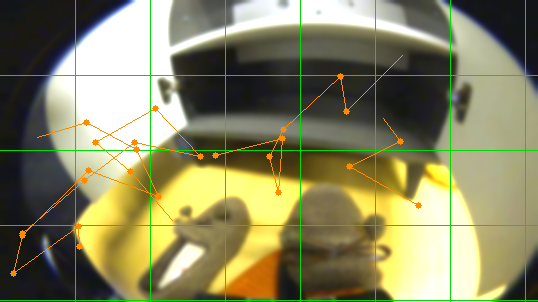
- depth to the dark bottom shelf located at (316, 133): 257mm.
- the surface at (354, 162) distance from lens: 364mm.
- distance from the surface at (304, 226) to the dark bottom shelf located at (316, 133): 167mm.
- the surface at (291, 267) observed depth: 93mm.
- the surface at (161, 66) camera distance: 261mm.
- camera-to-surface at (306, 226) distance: 127mm.
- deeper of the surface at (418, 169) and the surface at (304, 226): The surface at (418, 169).
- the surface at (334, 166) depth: 361mm.
